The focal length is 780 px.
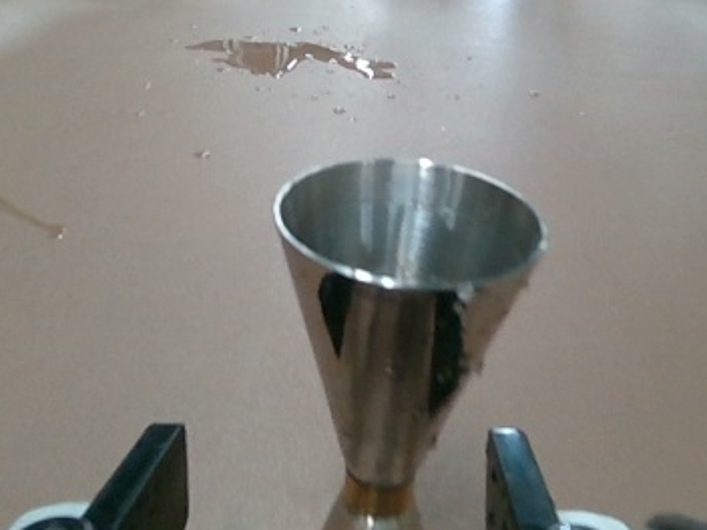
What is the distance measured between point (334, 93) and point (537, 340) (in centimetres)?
30.3

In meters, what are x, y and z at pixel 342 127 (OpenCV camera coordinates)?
(-0.007, -0.090, 0.499)

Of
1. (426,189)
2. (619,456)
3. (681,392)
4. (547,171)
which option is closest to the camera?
(426,189)

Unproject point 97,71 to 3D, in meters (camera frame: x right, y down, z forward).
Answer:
(-0.187, -0.142, 0.563)

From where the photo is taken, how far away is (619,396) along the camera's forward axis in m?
0.28

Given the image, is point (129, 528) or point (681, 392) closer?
point (129, 528)

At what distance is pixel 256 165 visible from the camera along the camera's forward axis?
1.430 feet

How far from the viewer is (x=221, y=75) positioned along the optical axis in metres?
0.57

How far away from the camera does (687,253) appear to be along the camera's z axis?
0.38 metres

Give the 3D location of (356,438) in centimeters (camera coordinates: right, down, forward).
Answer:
(0.1, 3.1, 14.3)

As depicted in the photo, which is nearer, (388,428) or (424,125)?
(388,428)

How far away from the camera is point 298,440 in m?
0.25

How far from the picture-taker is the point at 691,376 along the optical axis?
29.5 centimetres

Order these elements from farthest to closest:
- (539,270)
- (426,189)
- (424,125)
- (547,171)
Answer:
(424,125) → (547,171) → (539,270) → (426,189)

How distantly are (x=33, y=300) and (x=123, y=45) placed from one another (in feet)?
1.23

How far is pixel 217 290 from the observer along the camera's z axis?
0.33 meters

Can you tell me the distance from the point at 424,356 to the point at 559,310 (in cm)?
22.1

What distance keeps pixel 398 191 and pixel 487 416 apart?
147mm

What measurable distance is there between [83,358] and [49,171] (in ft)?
0.55

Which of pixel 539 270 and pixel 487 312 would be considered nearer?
pixel 487 312

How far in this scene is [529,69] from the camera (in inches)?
25.61

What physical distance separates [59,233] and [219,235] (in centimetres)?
7.2

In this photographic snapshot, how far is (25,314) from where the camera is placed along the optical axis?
30.3 centimetres
